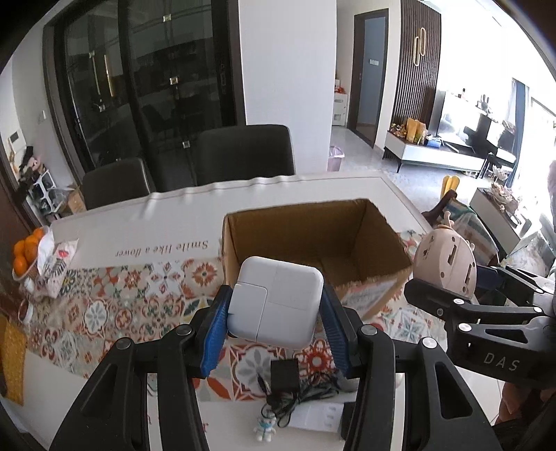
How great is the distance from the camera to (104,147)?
125.7cm

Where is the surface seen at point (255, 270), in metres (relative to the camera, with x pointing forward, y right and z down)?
(0.104, -0.010, 0.017)

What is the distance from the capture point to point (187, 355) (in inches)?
2.50

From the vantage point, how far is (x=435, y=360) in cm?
4.9

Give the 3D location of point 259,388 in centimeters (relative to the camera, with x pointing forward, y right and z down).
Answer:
(26.4, -2.4, 23.2)

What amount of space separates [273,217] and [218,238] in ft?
0.698

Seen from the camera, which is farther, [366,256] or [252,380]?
[366,256]

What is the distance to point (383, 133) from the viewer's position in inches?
87.89

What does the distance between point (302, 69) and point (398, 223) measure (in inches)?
45.41

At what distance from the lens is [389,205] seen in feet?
1.815

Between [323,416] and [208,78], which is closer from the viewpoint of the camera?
[323,416]

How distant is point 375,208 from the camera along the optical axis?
0.305 meters

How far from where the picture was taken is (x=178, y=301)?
0.368 metres

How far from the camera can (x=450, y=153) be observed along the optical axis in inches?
76.14

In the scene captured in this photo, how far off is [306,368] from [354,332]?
0.272 m

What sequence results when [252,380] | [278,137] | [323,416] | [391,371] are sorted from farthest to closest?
[278,137] > [252,380] > [323,416] > [391,371]

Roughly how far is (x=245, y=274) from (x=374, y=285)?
0.592 ft

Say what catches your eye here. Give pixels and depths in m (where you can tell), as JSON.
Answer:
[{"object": "toy", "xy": [444, 264], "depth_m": 0.112}, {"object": "small bear keychain", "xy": [266, 430]}, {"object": "open cardboard box", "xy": [313, 239], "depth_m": 0.365}, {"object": "white square power adapter", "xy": [278, 300], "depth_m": 0.099}]
